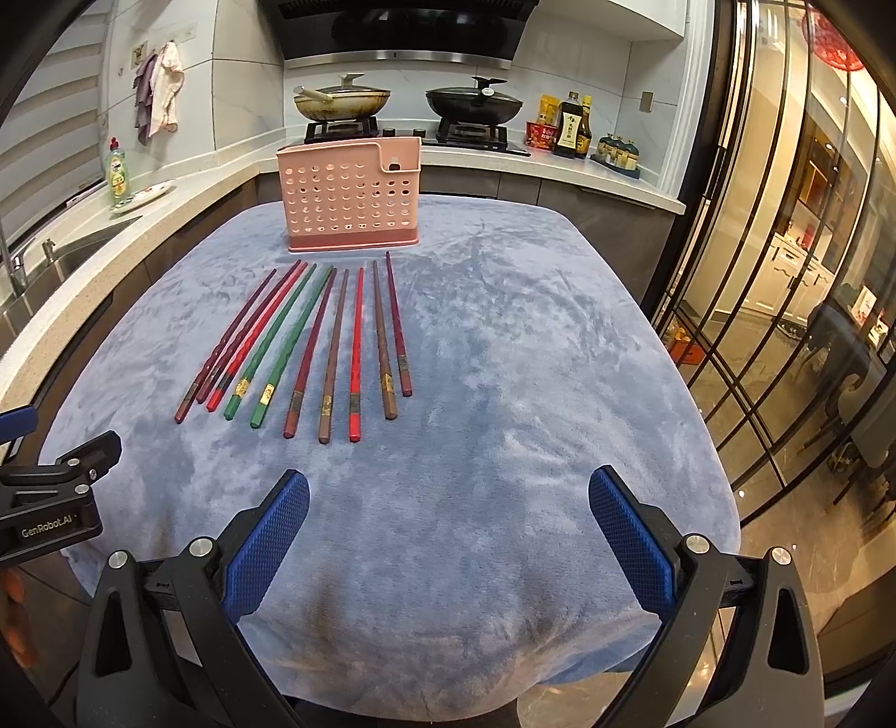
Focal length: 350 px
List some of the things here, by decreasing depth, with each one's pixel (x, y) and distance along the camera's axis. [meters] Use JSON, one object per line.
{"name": "dish soap bottle", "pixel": [584, 136], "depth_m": 1.021}
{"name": "gas stove", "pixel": [449, 134], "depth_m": 0.959}
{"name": "dish soap bottle", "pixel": [570, 113], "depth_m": 0.902}
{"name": "black wok with lid", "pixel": [481, 104], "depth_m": 0.802}
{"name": "black wok with lid", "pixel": [346, 101], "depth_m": 0.754}
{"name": "pink plastic basket", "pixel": [352, 194], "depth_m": 0.382}
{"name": "red chopstick", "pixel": [406, 388], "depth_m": 0.257}
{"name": "green chopstick", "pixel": [247, 375], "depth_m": 0.256}
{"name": "red chopstick", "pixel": [219, 390], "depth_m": 0.241}
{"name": "brown chopstick", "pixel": [390, 411], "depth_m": 0.241}
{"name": "red chopstick", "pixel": [354, 408], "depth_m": 0.240}
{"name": "red chopstick", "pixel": [294, 411], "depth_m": 0.235}
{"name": "green chopstick", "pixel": [258, 416], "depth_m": 0.227}
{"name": "brown chopstick", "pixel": [325, 426], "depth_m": 0.227}

